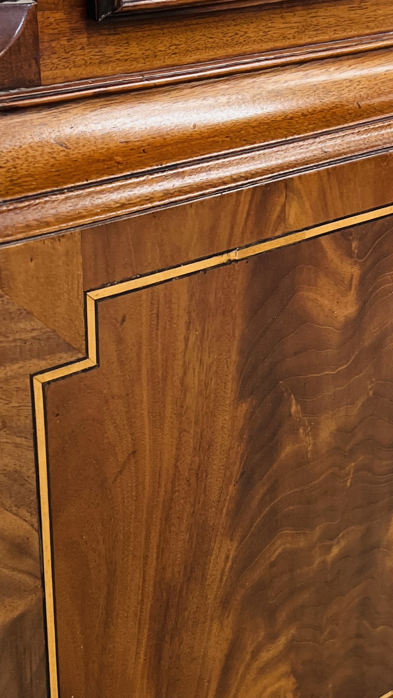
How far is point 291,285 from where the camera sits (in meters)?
1.16

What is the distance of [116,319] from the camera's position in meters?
1.02

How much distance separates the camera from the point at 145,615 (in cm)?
114

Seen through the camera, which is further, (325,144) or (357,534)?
(357,534)

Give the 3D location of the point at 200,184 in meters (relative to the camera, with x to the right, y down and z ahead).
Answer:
(0.00, -0.14, 1.04)

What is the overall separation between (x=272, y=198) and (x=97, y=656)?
0.45 meters

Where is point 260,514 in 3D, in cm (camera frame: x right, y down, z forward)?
(6, 17, 122)

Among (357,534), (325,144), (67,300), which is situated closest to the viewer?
(67,300)

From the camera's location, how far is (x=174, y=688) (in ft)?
3.94

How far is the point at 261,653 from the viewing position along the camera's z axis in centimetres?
129

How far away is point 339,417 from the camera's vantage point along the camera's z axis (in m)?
1.27

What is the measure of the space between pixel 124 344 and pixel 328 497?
37 cm

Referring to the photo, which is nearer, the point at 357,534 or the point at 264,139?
the point at 264,139

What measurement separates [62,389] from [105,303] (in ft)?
0.26

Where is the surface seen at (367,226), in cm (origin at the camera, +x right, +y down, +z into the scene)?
(17, -12, 121)

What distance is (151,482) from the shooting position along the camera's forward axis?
1099 millimetres

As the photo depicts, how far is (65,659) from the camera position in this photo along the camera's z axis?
109 cm

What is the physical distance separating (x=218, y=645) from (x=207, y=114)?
1.73 feet

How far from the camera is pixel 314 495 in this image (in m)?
1.28

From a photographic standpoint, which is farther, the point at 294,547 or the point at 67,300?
the point at 294,547

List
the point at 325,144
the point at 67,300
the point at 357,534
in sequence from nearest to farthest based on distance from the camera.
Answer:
the point at 67,300 → the point at 325,144 → the point at 357,534

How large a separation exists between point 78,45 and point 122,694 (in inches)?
23.5

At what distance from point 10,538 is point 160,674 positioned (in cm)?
27
